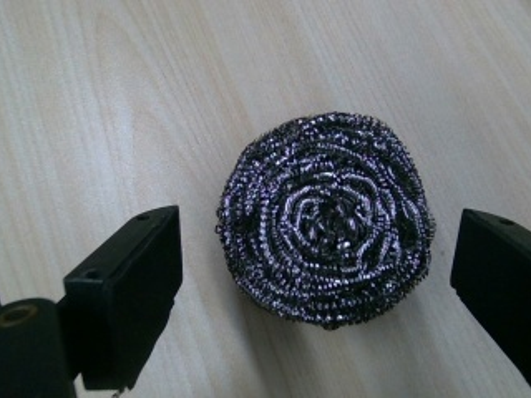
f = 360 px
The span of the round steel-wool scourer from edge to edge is 2 inches.
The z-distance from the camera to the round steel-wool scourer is 4 inches.
